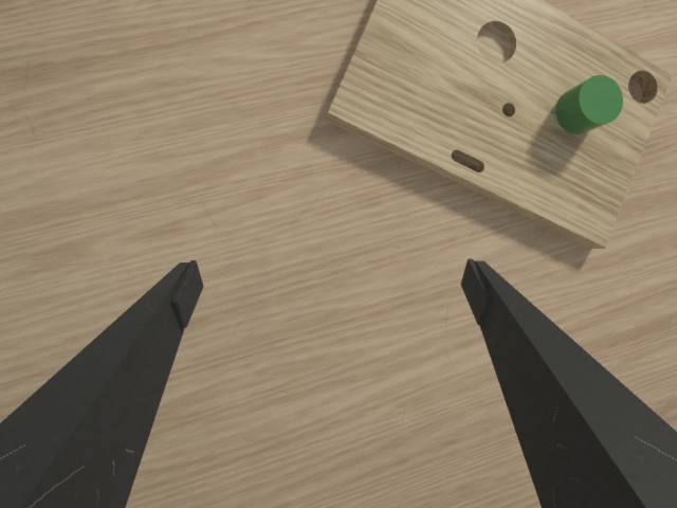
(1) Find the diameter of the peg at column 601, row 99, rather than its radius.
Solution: 0.024 m
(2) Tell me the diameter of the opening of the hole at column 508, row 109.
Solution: 0.007 m
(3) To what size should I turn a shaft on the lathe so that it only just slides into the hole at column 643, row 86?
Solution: 0.018 m
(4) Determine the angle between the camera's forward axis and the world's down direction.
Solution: 7 deg
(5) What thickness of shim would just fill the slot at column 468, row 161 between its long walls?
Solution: 0.006 m
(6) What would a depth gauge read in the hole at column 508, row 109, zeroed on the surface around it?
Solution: 0.007 m
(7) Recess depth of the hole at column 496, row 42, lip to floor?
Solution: 0.004 m
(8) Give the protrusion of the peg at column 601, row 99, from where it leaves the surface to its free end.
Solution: 0.016 m
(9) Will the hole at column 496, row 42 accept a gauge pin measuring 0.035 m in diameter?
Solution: no
